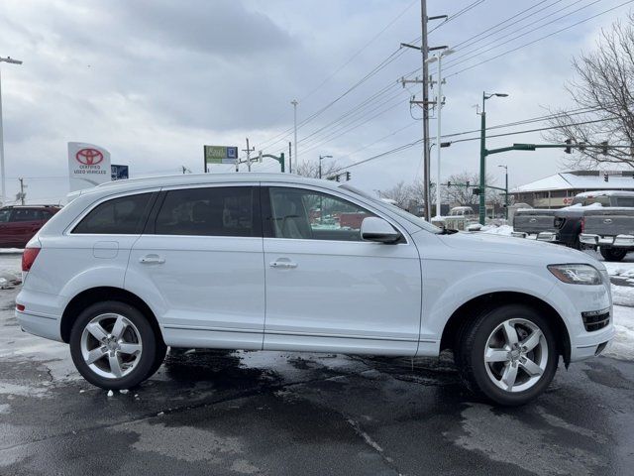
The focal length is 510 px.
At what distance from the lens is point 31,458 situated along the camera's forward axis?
10.9 ft

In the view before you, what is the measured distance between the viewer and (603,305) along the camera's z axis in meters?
4.05

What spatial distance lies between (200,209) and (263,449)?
203cm

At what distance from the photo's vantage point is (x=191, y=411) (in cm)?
408

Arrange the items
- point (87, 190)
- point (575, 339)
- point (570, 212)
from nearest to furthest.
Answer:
point (575, 339), point (87, 190), point (570, 212)

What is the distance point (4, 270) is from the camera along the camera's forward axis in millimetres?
12867

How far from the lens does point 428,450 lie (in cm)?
339

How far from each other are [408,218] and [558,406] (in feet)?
6.43

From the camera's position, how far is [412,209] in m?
46.6

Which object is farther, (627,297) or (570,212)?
(570,212)

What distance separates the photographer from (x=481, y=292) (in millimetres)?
3912

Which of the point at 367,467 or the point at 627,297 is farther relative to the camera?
the point at 627,297

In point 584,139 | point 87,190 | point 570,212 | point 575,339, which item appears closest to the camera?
point 575,339

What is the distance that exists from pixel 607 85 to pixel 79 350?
20139 mm

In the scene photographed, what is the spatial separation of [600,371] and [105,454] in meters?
4.56

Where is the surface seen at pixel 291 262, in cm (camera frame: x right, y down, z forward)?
(-20, 19, 409)

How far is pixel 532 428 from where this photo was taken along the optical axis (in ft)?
12.2

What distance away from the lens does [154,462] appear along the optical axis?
3.26m

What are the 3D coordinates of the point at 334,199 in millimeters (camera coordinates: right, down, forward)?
(148, -327, 4359)

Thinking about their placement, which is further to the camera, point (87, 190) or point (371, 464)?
point (87, 190)

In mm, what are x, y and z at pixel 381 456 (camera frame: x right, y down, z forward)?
(422, 1419, 3309)

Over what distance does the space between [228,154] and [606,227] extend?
47.8 m

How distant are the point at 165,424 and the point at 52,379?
5.83 ft
